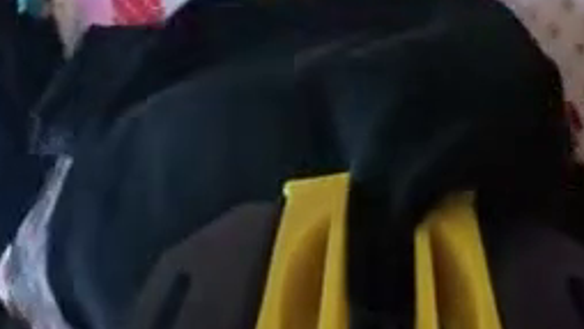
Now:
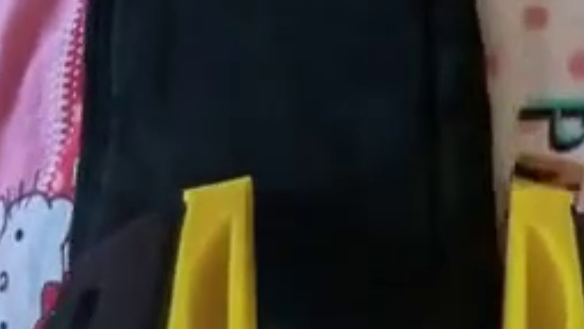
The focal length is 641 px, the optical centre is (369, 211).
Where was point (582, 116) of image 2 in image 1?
out of view
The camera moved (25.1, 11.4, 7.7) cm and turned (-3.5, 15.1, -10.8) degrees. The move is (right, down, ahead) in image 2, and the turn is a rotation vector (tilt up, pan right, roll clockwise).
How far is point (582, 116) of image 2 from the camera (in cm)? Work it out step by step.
Same point in image 1: out of view, so can't triangulate
Depth by eye ≈ 14.7 cm
